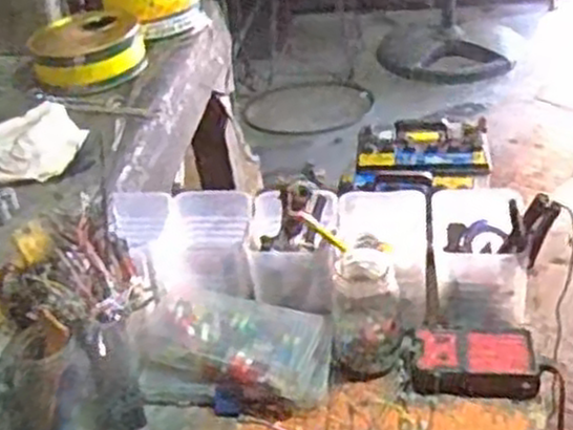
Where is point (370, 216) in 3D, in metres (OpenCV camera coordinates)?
(0.088, 0.000, 0.841)

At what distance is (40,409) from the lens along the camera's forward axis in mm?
704

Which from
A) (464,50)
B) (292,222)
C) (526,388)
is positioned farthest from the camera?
(464,50)

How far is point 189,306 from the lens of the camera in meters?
0.787

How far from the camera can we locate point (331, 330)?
2.480 ft

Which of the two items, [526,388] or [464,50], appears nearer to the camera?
[526,388]

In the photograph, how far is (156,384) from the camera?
760mm

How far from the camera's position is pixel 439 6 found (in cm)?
232.5

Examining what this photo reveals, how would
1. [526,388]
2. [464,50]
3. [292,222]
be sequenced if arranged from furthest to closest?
[464,50]
[292,222]
[526,388]

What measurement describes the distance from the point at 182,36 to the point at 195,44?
0.026 m

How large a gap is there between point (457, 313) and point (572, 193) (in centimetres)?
107.9

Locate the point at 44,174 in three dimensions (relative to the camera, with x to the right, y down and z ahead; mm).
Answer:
(-294, -51, 969)

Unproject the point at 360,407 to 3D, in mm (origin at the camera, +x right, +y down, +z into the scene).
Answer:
(64, 164, 728)

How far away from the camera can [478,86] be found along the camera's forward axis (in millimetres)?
2224

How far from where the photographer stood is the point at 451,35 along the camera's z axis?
2327 millimetres

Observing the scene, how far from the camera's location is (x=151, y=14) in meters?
1.207

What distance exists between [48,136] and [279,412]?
0.470m

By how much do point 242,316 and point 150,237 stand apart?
0.480 feet

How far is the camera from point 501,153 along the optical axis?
188.5cm

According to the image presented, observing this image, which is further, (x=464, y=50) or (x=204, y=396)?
(x=464, y=50)

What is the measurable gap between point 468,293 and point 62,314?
14.44 inches

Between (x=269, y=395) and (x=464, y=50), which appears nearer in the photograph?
(x=269, y=395)

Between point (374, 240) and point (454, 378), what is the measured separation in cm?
17.6
